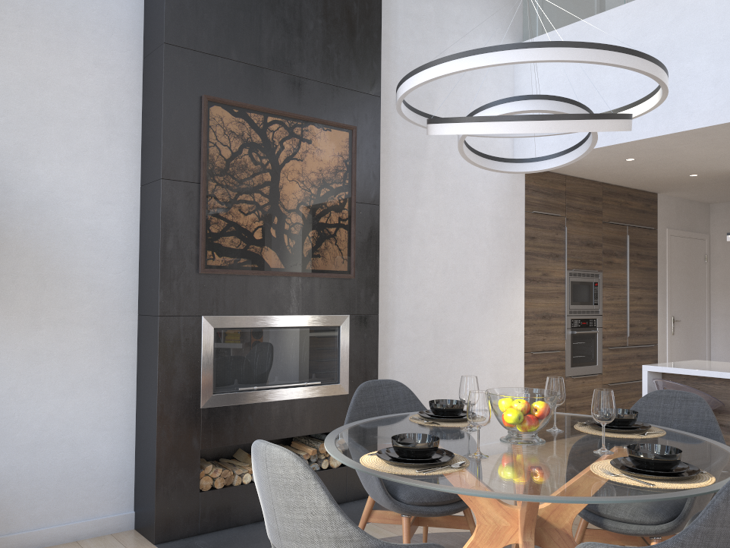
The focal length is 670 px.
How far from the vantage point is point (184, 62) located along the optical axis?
3.71 metres

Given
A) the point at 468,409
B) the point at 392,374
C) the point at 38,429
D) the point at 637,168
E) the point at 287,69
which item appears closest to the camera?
the point at 468,409

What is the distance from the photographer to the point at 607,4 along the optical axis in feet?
17.4

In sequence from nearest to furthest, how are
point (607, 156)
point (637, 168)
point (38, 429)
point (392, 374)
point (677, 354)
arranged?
point (38, 429) → point (392, 374) → point (607, 156) → point (637, 168) → point (677, 354)

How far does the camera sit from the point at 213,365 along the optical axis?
378 centimetres

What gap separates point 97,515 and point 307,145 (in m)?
2.43

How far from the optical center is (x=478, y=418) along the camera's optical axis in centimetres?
224

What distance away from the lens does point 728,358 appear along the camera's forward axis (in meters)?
7.83

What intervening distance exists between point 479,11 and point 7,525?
4962 millimetres

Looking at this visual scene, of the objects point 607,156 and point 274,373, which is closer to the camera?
point 274,373

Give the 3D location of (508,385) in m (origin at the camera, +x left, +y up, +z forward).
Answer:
(-1.23, -0.96, 5.75)

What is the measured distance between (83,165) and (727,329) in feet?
23.8

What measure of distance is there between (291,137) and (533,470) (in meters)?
2.66

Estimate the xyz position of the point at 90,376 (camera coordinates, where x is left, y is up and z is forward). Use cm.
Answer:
(149, -56, 368)

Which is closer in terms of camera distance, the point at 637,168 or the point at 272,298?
the point at 272,298

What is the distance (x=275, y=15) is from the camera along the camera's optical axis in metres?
4.07

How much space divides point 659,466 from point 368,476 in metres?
1.35

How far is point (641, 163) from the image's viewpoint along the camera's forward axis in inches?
227

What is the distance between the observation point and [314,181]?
4.19m

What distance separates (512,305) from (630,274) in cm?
190

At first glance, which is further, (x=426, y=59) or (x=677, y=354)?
(x=677, y=354)

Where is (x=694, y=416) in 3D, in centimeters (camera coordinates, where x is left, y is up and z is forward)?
(-148, -64, 300)

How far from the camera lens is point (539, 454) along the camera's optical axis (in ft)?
7.59
